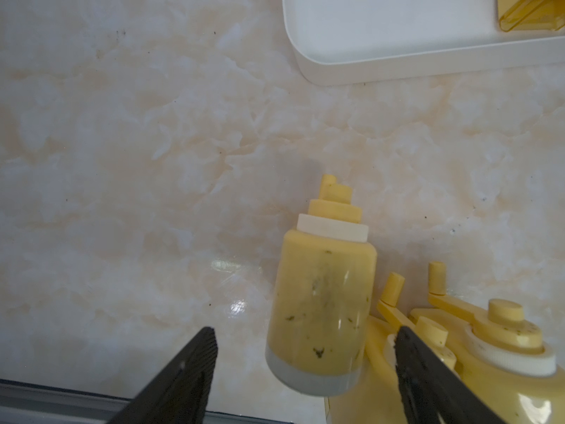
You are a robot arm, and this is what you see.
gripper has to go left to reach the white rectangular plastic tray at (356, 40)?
Nope

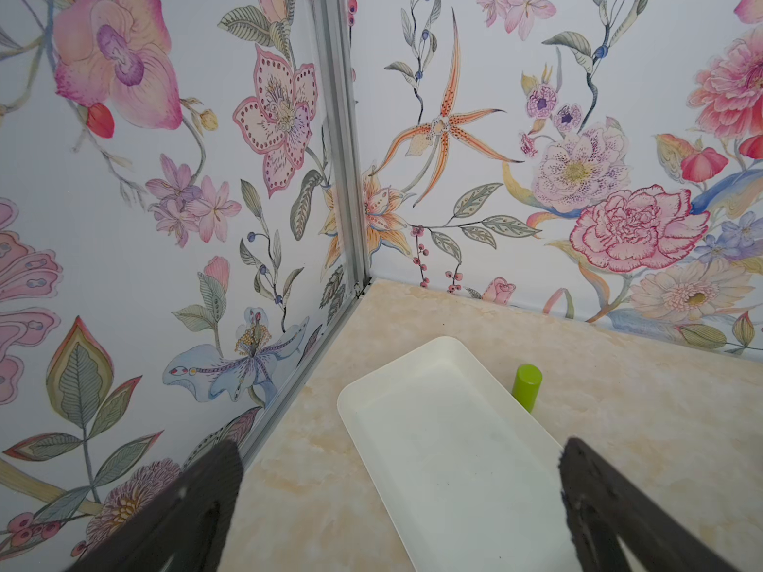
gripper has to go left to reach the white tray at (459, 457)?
Nope

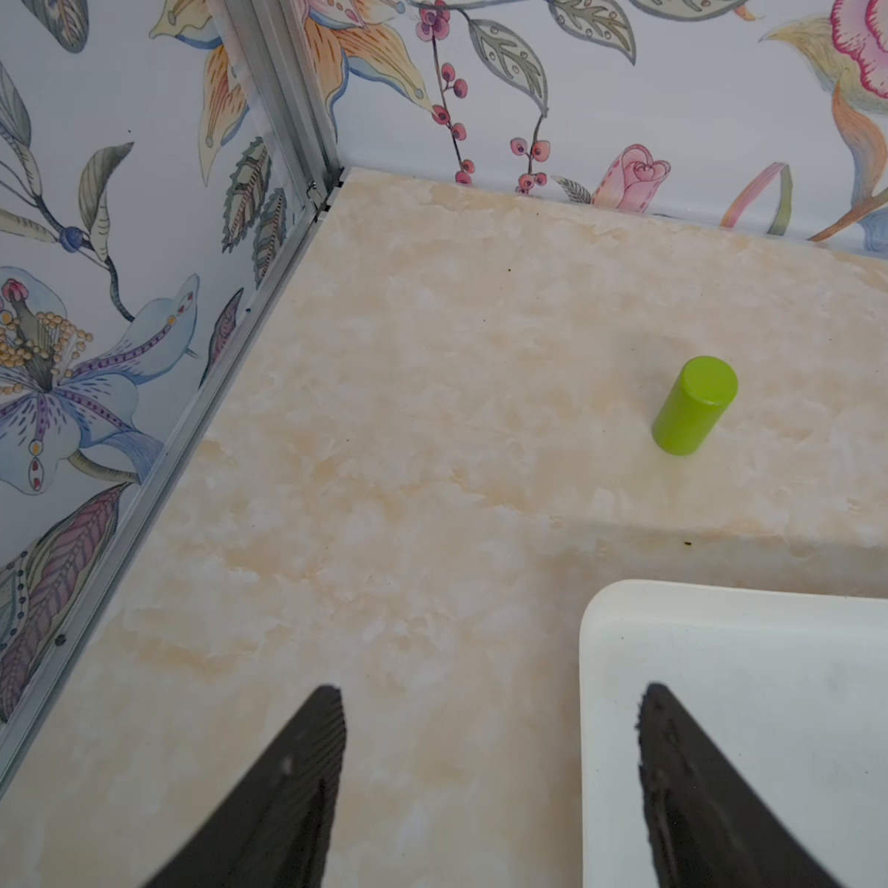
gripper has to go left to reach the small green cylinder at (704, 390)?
Nope

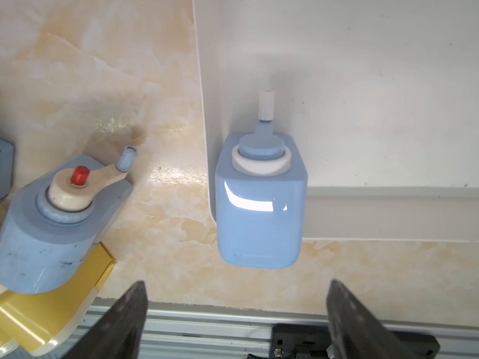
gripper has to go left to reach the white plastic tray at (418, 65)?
Nope

